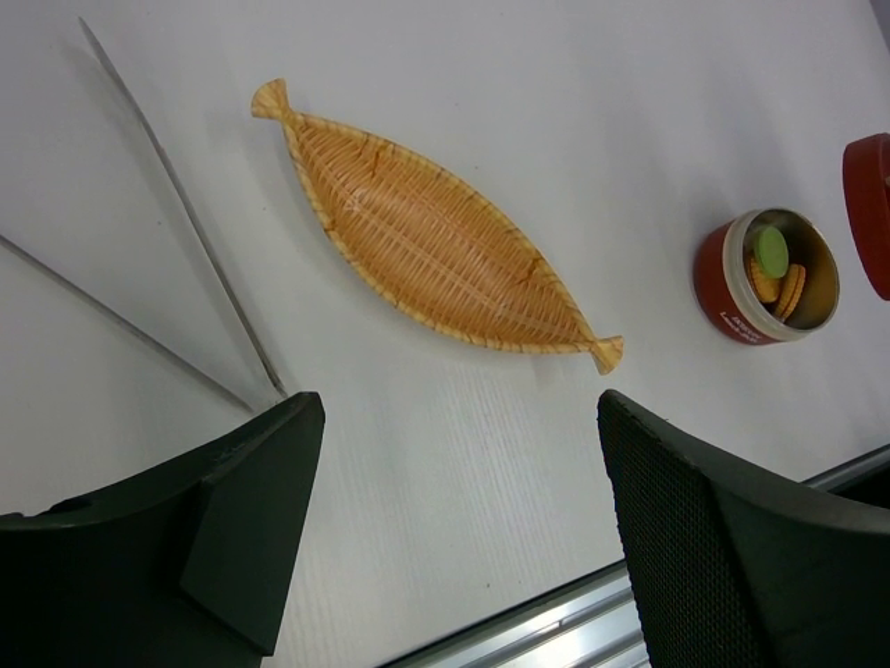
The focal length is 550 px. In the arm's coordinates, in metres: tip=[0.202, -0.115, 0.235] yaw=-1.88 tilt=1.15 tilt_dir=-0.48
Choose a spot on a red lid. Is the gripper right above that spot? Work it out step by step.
Red lid: pixel (867, 156)
Where the gripper would land: (344, 443)
Offset right in the picture ≈ 0.315 m
Offset up in the picture ≈ 0.184 m
Picture right, in the arm's axes = (cos(yaw), sin(yaw)) = (cos(-1.88), sin(-1.88)) = (-0.304, -0.953)
Picture up, in the arm's axes = (-sin(yaw), cos(yaw)) = (0.953, -0.304)
Move = offset right · picture right + offset up · picture up = 0.315 · (-0.304, -0.953) + 0.184 · (0.953, -0.304) = (0.080, -0.356) m
Goal = tip + move = (0.202, -0.115) + (0.080, -0.356) = (0.282, -0.471) m
Distance to move = √(0.080² + (-0.356)²) = 0.365 m
Lined up (within 0.02 m)? 0.365 ≥ 0.02, so no
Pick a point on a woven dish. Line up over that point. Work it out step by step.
Woven dish: pixel (424, 240)
Where the gripper would land: (344, 443)
Offset right in the picture ≈ 0.049 m
Offset up in the picture ≈ 0.145 m
Picture right, in the arm's axes = (cos(yaw), sin(yaw)) = (cos(-1.88), sin(-1.88)) = (-0.304, -0.953)
Picture up, in the arm's axes = (-sin(yaw), cos(yaw)) = (0.953, -0.304)
Move = offset right · picture right + offset up · picture up = 0.049 · (-0.304, -0.953) + 0.145 · (0.953, -0.304) = (0.123, -0.091) m
Goal = tip + move = (0.202, -0.115) + (0.123, -0.091) = (0.325, -0.206) m
Distance to move = √(0.123² + (-0.091)²) = 0.153 m
Lined up already (within 0.02 m)? 0.153 ≥ 0.02, so no
